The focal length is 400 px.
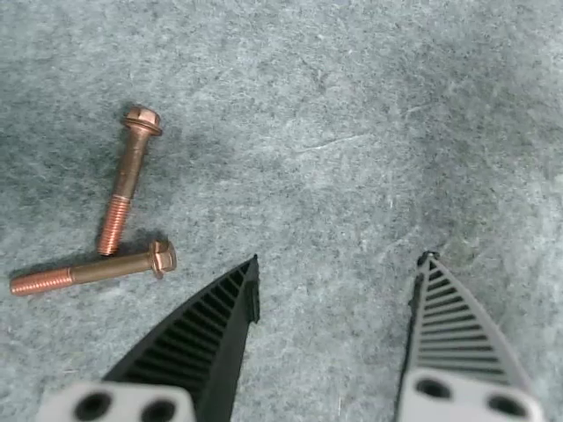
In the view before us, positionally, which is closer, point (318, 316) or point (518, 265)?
point (318, 316)

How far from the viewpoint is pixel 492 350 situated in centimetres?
8.5

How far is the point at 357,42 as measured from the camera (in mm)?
241

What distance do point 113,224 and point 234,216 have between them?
0.060 m

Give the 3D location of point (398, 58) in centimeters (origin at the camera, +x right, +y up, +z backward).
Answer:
(7.1, 9.3, -24.5)

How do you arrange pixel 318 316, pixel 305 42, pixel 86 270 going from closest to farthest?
1. pixel 86 270
2. pixel 318 316
3. pixel 305 42

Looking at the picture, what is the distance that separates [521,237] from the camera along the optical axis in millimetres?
241

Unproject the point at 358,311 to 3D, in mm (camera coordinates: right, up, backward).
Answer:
(42, -55, -217)

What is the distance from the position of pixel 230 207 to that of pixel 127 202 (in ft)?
0.167

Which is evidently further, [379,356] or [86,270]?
[379,356]

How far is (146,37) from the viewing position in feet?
0.717

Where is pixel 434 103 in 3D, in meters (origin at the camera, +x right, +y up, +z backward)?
(0.093, 0.066, -0.244)

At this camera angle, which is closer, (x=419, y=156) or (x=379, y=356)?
(x=379, y=356)

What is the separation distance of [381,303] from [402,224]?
1.83 inches

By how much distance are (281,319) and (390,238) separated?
76 millimetres

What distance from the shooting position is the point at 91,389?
0.075 meters

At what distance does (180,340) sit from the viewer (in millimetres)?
95

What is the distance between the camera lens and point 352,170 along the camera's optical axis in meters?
0.229

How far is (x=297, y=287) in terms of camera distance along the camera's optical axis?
8.38 inches

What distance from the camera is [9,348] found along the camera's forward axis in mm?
185

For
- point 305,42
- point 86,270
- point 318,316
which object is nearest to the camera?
point 86,270

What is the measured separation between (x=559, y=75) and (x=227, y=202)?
0.778ft

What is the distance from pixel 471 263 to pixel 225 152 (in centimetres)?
15.5
